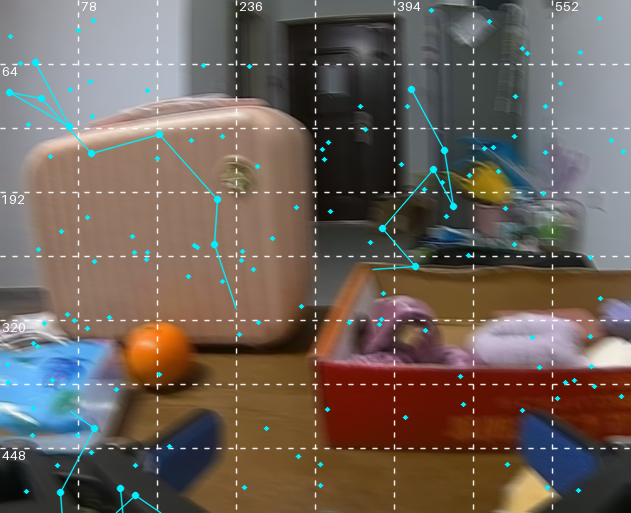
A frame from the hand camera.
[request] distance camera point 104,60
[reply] 252.8 cm
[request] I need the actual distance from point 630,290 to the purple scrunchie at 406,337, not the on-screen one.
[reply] 29.7 cm
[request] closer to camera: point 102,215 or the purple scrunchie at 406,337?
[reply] The purple scrunchie at 406,337
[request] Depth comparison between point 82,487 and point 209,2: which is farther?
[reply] Point 209,2
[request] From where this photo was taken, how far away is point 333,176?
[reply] 476.6 cm
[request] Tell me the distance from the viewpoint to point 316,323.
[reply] 53.0 cm
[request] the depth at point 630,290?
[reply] 43.4 cm
